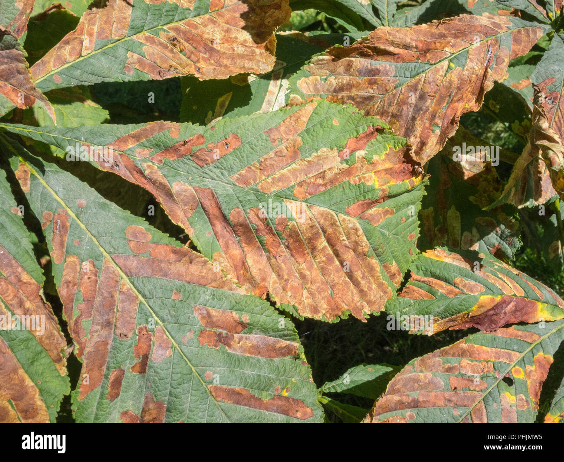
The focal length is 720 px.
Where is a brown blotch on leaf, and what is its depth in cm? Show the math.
Location: (100, 330)
Edge pixels: (85, 397), (112, 262)
Size in pixels = sqrt((112 - 85)**2 + (397 - 262)**2) = 138 px
Physical size ~ 5.2 cm
Distance = focal length * physical size / size in pixels = 720 * 5.2 / 138 = 27.1 cm
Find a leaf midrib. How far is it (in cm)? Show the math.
Location: (122, 275)
Edge pixels: (16, 154), (228, 420)
Size in pixels = sqrt((228 - 16)**2 + (420 - 154)**2) = 340 px
Physical size ~ 13.0 cm
Distance = focal length * physical size / size in pixels = 720 * 13.0 / 340 = 27.5 cm
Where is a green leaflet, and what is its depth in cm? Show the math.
Location: (161, 320)
Edge pixels: (10, 162), (319, 419)
Size in pixels = sqrt((319 - 10)**2 + (419 - 162)**2) = 402 px
Physical size ~ 15.4 cm
Distance = focal length * physical size / size in pixels = 720 * 15.4 / 402 = 27.6 cm
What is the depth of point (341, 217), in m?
0.285
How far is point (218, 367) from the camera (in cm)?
28.0
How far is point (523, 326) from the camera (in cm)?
32.3
